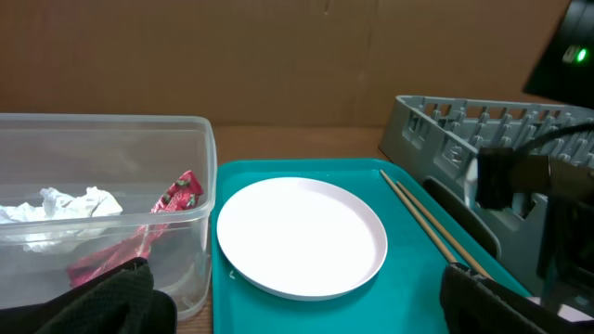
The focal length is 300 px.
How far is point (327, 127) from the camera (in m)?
0.65
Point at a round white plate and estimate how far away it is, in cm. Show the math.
Pixel: (302, 232)
Edges: (218, 238), (386, 238)
Apparent size = 386 - 218 = 168 px
Actual size: about 17.9 cm
Distance = focal length * actual size / apparent size = 300 * 17.9 / 168 = 32.0 cm
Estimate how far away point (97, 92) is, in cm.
52.8
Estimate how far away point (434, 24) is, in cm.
59.7
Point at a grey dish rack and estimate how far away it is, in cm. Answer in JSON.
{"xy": [440, 128], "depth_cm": 43.9}
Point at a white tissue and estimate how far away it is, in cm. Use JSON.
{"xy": [65, 207], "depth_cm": 28.9}
